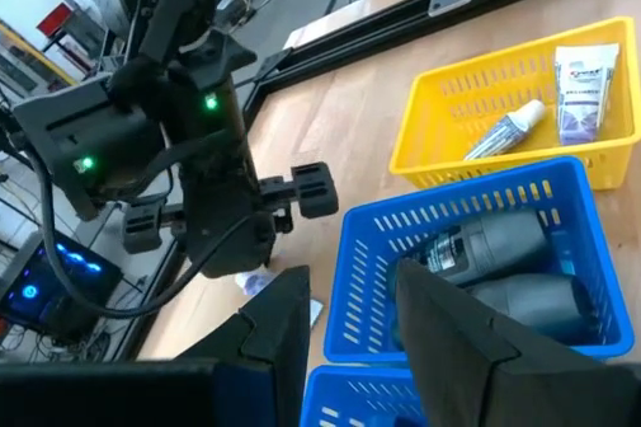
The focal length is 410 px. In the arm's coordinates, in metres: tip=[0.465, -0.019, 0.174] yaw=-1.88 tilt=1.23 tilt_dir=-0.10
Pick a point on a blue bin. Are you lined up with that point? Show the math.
Blue bin: at (386, 225)
Going straight down, the gripper lands: below the image
Offset right in the image ≈ -0.028 m
Offset up in the image ≈ 0.139 m
Image right, in the arm's axes = (cos(yaw), sin(yaw)) = (cos(-1.88), sin(-1.88)) = (-0.304, -0.953)
Image up, in the arm's axes = (-sin(yaw), cos(yaw)) = (0.953, -0.304)
Move = offset right · image right + offset up · image up = -0.028 · (-0.304, -0.953) + 0.139 · (0.953, -0.304) = (0.141, -0.016) m
New position = tip + move = (0.465, -0.019) + (0.141, -0.016) = (0.606, -0.035) m
Distance to move = √(0.141² + (-0.016)²) = 0.142 m
Lined up (within 0.02 m)? 0.142 ≥ 0.02, so no
